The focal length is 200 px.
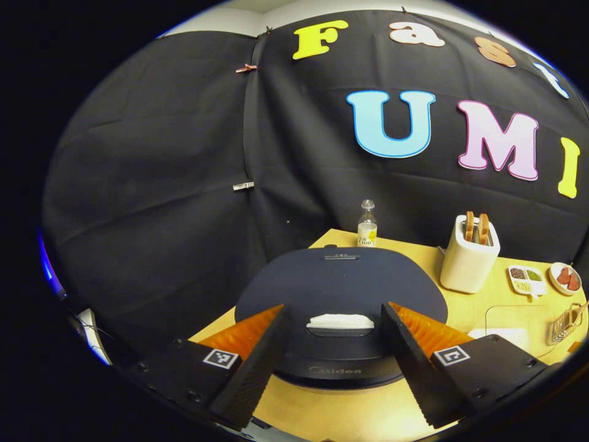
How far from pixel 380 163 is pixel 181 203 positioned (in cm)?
75.4

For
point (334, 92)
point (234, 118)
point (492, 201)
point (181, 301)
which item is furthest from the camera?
point (234, 118)

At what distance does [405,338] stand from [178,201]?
78.6 centimetres

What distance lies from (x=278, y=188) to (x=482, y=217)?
2.592 ft

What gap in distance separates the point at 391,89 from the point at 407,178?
38.6 centimetres

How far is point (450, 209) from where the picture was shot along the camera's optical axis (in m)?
0.518

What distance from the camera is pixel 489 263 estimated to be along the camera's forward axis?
26.3 centimetres

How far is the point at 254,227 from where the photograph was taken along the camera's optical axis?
0.967m

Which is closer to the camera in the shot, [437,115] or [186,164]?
[437,115]

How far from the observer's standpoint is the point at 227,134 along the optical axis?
762 millimetres

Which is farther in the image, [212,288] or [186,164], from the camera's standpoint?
[212,288]

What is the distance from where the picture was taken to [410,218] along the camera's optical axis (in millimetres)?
619

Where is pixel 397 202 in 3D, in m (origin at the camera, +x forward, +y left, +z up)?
(0.630, -0.365, 0.079)

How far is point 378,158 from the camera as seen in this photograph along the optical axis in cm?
61.4

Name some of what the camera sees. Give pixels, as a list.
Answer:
- dark rice cooker [340,289]
- pale release button [340,321]

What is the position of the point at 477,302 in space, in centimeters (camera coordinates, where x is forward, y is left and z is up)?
(27.8, -43.3, -23.4)

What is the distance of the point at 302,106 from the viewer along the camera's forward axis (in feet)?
2.257

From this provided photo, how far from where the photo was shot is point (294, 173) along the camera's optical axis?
0.826 m
